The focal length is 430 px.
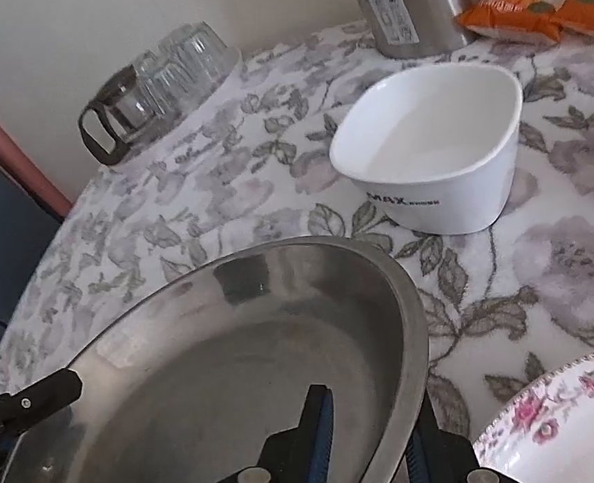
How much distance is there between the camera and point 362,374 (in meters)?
0.144

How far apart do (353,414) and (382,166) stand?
183 mm

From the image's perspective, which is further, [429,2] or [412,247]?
[429,2]

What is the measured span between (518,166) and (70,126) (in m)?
1.164

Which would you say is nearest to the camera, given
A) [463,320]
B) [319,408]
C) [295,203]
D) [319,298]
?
[319,408]

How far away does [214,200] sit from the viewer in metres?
0.399

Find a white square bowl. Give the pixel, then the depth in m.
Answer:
(431, 145), 0.289 m

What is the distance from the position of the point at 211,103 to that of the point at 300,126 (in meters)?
0.217

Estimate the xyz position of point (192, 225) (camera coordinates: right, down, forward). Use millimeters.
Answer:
(-99, -16, 392)

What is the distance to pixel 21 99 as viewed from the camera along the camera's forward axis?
1.030 m

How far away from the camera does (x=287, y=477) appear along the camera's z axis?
0.077 metres

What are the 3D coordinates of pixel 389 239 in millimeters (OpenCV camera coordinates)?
(58, -2, 264)

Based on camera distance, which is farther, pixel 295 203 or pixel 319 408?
pixel 295 203

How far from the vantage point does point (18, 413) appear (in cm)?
16.4

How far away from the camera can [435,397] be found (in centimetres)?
18.9

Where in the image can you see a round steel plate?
[217,387]

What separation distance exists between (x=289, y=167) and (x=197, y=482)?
0.275 metres

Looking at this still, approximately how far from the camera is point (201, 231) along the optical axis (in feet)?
1.239

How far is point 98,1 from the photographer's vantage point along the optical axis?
0.666 metres
